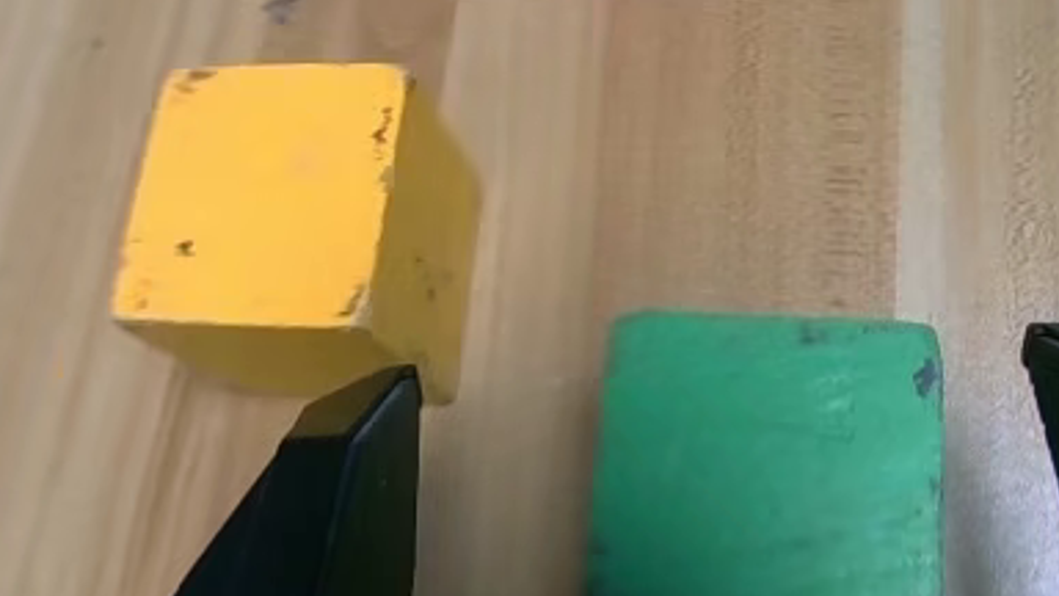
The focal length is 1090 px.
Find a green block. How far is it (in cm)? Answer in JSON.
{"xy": [765, 489], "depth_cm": 13.1}
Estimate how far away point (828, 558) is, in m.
0.128
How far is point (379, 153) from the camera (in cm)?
14.7
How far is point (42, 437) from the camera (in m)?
0.186
